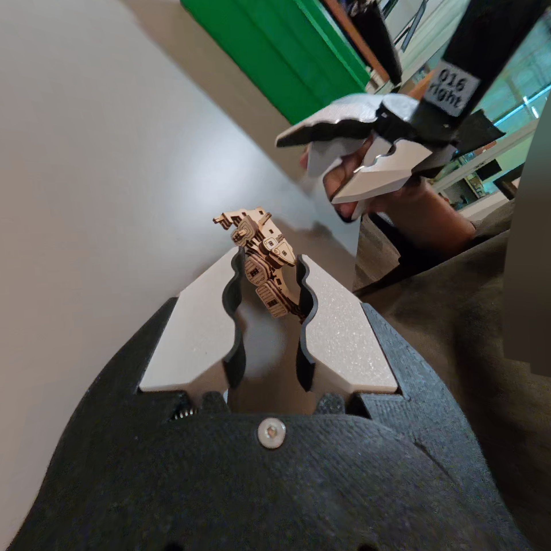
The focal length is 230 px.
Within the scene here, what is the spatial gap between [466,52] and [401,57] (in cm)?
589.1

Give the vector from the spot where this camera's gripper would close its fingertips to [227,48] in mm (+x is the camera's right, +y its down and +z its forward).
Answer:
(-69, -310, 179)

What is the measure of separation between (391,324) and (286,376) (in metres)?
0.171

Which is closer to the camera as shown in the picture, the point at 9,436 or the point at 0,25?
the point at 9,436

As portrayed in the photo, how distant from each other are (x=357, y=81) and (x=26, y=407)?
0.429 metres

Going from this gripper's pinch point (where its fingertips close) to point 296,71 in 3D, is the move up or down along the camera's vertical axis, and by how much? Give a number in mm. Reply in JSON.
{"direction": "up", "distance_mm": 270}

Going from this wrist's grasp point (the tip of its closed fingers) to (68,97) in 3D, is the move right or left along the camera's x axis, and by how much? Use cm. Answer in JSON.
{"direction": "left", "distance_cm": 14.1}

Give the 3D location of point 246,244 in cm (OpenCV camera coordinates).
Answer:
(-1.9, -2.0, 15.1)

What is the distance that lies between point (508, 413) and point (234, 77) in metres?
0.454

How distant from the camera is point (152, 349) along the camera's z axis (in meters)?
0.073

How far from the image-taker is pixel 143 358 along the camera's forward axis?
7.0 centimetres

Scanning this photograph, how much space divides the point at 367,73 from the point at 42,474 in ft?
2.106

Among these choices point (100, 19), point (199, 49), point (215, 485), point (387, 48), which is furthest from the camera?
point (387, 48)

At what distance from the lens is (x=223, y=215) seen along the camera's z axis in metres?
0.142

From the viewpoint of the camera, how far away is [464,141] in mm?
1470

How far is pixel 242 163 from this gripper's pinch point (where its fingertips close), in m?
0.148

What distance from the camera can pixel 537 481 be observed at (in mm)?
127

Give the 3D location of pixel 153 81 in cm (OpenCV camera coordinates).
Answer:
(-11.4, -18.2, 21.7)

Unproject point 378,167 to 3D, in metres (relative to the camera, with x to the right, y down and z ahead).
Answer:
(0.071, -0.074, 0.159)

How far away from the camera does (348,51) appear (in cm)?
43.1

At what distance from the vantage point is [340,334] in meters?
0.079

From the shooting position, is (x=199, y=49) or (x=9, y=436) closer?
(x=9, y=436)

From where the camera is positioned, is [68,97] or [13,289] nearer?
[13,289]

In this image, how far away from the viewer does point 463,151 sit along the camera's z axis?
1.443 m

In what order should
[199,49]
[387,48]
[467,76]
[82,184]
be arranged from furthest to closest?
[387,48], [199,49], [467,76], [82,184]

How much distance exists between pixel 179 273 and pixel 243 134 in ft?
0.680

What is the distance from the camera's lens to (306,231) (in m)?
0.271
